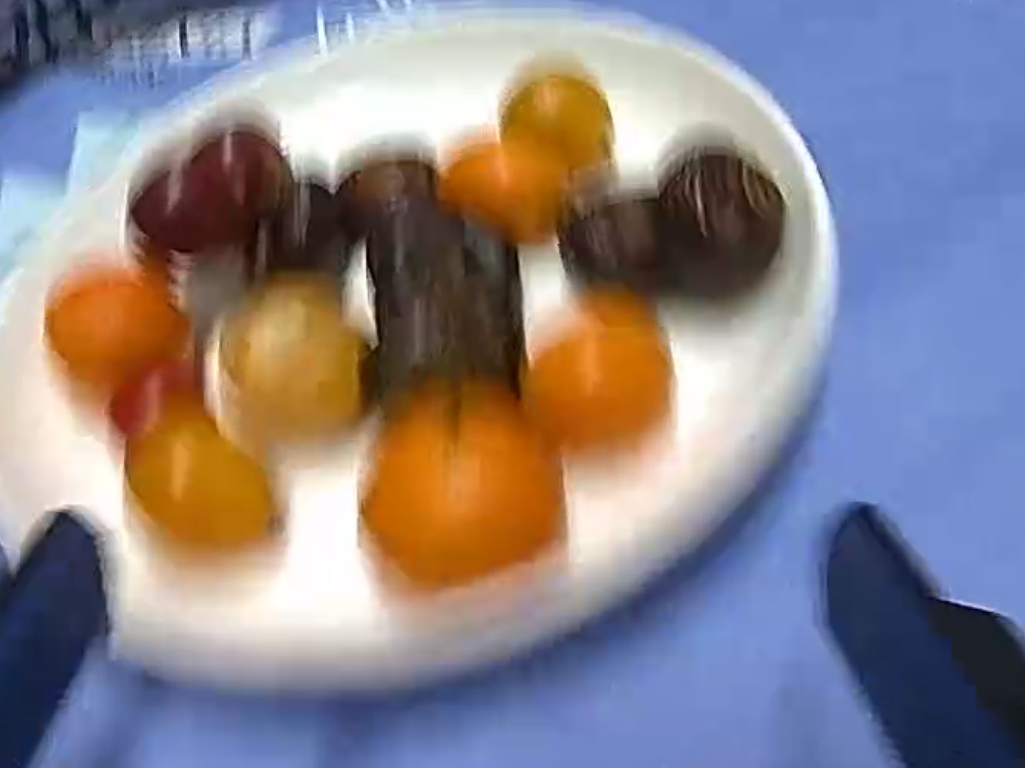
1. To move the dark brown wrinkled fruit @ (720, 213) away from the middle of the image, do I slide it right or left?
Right
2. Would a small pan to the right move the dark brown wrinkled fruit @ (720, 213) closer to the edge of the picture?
No
